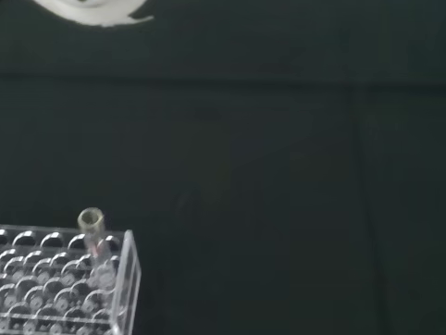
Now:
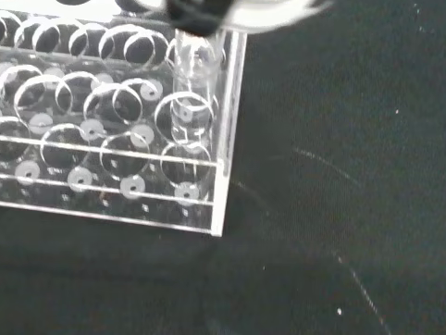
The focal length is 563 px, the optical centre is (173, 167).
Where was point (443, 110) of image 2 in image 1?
[243, 285]
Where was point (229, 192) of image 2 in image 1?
[131, 334]
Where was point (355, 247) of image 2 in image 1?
out of view
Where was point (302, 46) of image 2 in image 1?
[174, 252]
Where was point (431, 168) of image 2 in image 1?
[234, 318]
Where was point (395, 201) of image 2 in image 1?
out of view
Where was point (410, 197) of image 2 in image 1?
[222, 334]
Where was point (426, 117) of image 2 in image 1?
[234, 290]
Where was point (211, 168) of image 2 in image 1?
[122, 322]
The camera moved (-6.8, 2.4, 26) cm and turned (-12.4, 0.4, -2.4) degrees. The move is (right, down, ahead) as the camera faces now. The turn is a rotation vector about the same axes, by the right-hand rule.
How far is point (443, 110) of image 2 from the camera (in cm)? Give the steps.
Same point in image 1: (243, 285)
Lens distortion: small
With the camera's turn undone = (243, 285) rotated by (12.4, -0.4, 2.4) degrees = (235, 164)
Disparity in x = 235 - 443 = -208 px
Pixels from centre = 235 - 173 = 62 px
Depth = (focal length * move right - pixels from centre * move ahead) / disparity = (563 * (-6.8) - 62 * 26) / (-208) = (-3828.4 - 1612) / (-208) = -5440.4 / (-208) = 26.2 cm
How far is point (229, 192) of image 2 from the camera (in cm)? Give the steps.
Same point in image 1: (131, 334)
Lens distortion: small
With the camera's turn undone = (131, 334) rotated by (12.4, -0.4, 2.4) degrees = (125, 206)
Disparity in x = 125 - 229 = -104 px
Pixels from centre = 125 - 173 = -48 px
Depth = (focal length * move right - pixels from centre * move ahead) / disparity = (563 * (-6.8) - (-48) * 26) / (-104) = (-3828.4 - (-1248)) / (-104) = -2580.4 / (-104) = 24.8 cm
